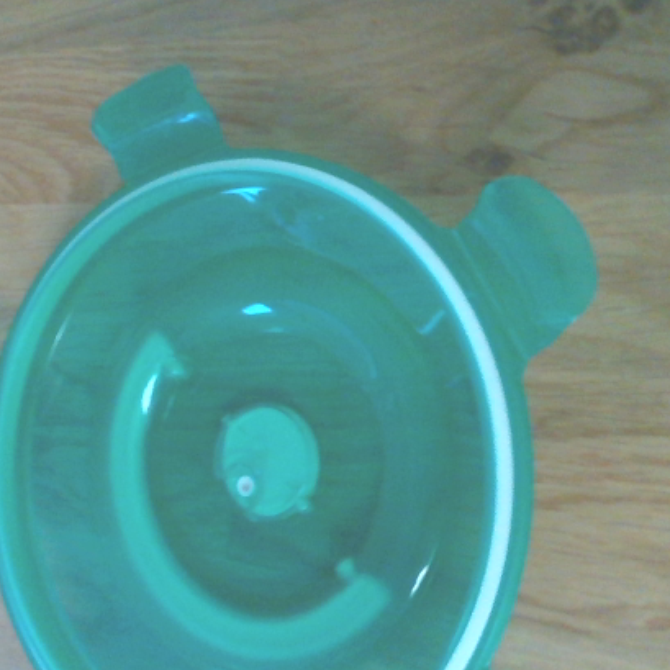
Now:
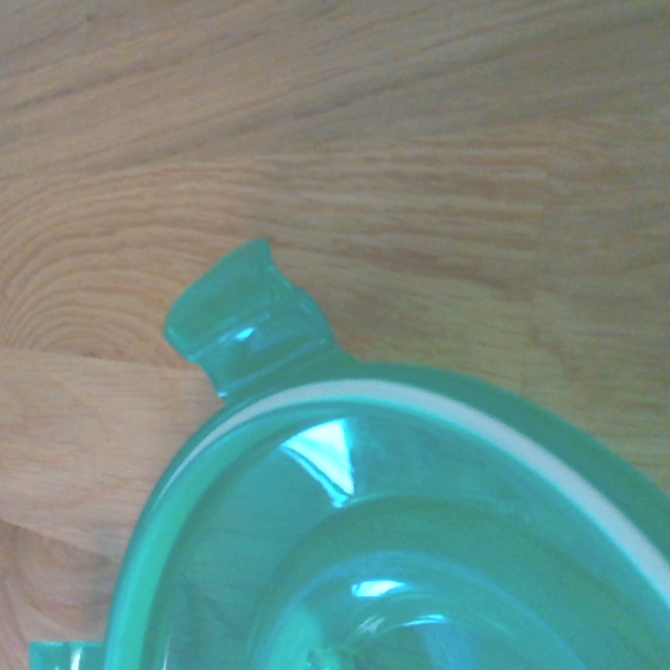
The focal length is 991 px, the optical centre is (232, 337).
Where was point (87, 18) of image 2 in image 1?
out of view
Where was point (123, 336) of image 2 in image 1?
out of view
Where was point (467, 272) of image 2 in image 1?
[232, 118]
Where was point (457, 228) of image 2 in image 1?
[225, 91]
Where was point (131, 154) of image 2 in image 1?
out of view
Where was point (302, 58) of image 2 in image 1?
out of view
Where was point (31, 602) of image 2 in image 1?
out of view
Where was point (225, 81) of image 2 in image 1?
out of view
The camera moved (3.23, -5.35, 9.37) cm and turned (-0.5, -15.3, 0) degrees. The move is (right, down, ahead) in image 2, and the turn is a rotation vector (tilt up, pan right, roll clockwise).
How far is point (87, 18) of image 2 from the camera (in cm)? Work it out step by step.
Match in image 1: out of view, so can't triangulate
Depth: about 27.1 cm
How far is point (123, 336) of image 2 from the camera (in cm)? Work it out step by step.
Match in image 1: out of view, so can't triangulate
Depth: about 25.1 cm
